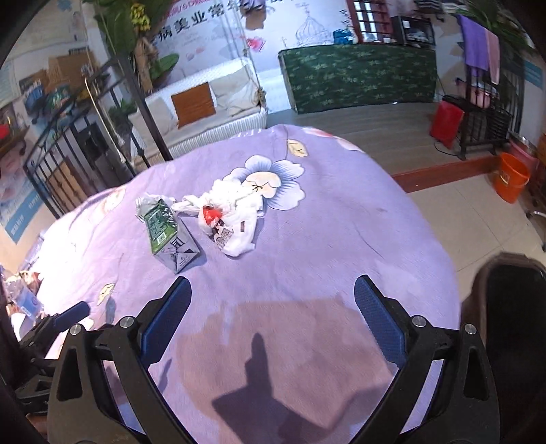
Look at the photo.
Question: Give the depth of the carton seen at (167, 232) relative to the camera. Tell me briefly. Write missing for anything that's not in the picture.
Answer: It's about 0.7 feet away.

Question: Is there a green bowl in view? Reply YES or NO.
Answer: NO

